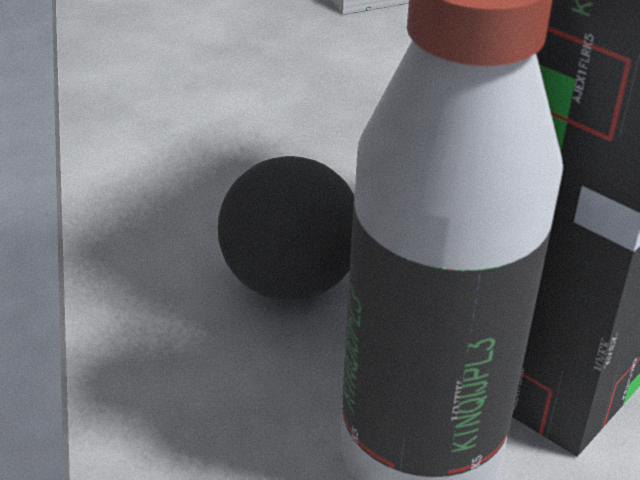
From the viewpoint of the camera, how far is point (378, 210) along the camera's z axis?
0.25 meters

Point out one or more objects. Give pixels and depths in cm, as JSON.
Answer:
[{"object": "ball", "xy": [287, 228], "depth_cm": 33.9}]

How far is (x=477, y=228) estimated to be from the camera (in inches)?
9.52

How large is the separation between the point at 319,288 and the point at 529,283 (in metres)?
0.10

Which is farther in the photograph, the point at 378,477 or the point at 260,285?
the point at 260,285

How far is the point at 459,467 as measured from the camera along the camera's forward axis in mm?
296

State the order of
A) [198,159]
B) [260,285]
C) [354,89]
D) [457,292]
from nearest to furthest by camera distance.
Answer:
[457,292] → [260,285] → [198,159] → [354,89]

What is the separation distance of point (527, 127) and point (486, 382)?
7.2cm

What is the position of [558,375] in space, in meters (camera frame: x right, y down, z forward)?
(0.068, 0.038, 0.311)

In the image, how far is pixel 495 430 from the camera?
0.29m

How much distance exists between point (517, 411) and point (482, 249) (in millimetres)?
101

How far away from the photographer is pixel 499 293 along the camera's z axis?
25.7 cm

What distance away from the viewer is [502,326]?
26.5cm

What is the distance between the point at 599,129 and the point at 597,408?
93 millimetres

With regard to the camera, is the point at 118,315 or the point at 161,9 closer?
the point at 118,315

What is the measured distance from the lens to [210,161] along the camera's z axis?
1.419 feet

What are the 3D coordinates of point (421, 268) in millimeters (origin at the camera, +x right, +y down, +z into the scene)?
(23, 7, 251)

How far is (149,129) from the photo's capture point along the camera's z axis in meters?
0.45
